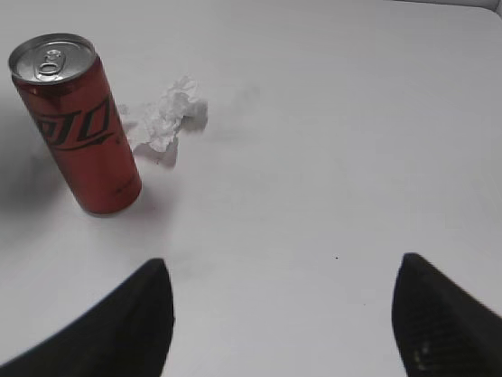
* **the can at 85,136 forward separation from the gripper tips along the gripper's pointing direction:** 20.8 centimetres
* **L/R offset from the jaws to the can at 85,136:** left 13.7 centimetres
